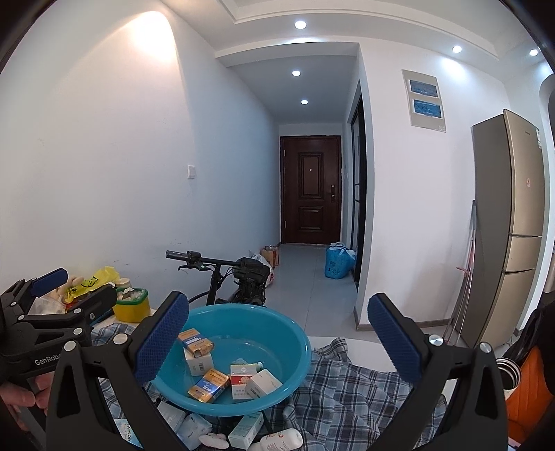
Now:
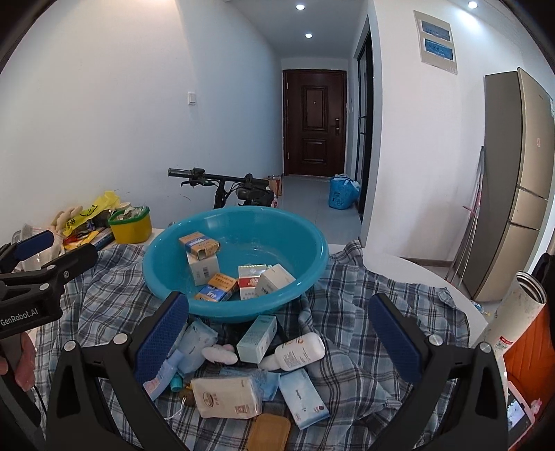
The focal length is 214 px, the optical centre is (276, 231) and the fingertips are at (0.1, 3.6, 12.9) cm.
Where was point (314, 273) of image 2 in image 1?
[298, 377]
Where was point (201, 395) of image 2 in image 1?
out of view
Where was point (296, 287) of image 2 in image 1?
[282, 392]
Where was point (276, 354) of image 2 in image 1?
[261, 443]
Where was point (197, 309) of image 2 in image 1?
[195, 408]
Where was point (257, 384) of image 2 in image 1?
out of view
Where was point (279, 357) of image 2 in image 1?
[263, 445]
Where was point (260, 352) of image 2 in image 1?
[248, 442]
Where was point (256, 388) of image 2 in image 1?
out of view
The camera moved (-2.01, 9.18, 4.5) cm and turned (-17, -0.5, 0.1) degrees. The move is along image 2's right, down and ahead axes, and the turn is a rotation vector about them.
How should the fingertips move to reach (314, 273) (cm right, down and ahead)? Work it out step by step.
Match in image 1: (298, 377)
Lens distortion: too large to triangulate
Depth ≈ 30.4 cm
Right of the camera ≈ 5.5 cm
Down from the camera ≈ 6.1 cm
From the fingertips = (right, down, depth) - fingertips = (5.5, 6.1, 30.4) - (0.1, 3.6, 12.9) = (5.4, 2.5, 17.5) cm
Between the fingers? no
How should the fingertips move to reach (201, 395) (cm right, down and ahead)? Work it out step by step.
Match in image 1: out of view, so can't triangulate
Depth ≈ 18.4 cm
Right of the camera ≈ -8.8 cm
Down from the camera ≈ 19.1 cm
From the fingertips = (right, down, depth) - fingertips = (-8.8, 19.1, 18.4) - (0.1, 3.6, 12.9) = (-8.9, 15.5, 5.5) cm
Between the fingers? no
